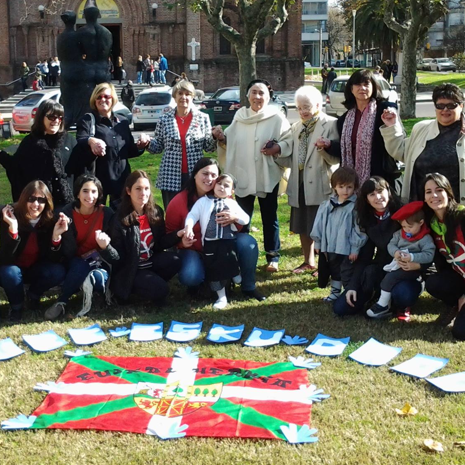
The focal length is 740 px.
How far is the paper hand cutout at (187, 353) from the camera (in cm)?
514.5
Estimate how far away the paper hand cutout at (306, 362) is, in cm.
495.3
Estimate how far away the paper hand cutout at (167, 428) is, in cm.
405.9
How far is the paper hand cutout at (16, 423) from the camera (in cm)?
416.0
